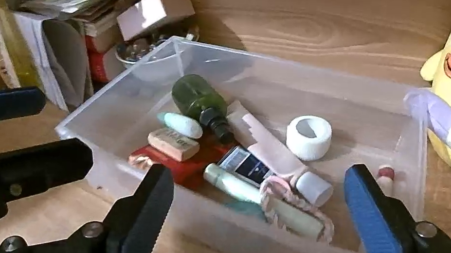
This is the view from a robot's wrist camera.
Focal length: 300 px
[request] will need to grip the tape roll located at (309, 135), how wide is it
(Unit: cm) Return JSON.
[reply] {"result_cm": 4.0}
[request] How far does the yellow-green bottle located at (17, 49) lie from the point of view of this shot in cm? Return JSON.
[reply] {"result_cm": 30.8}
[request] What is the depth value of the tape roll located at (309, 135) in cm? Return JSON.
[reply] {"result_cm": 27.5}
